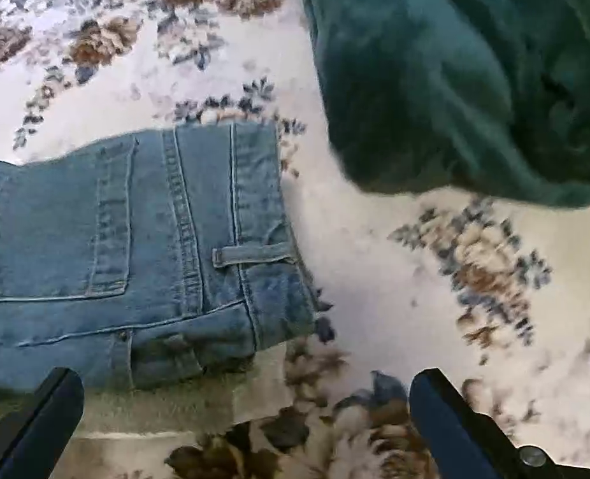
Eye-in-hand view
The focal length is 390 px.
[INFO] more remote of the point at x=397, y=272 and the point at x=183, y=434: point at x=397, y=272
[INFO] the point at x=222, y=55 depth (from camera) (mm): 537
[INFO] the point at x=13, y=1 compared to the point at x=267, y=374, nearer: point at x=267, y=374
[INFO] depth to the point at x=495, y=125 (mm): 368
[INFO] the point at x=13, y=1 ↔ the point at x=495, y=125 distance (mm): 1122
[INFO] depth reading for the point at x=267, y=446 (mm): 315
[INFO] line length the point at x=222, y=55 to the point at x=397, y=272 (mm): 407
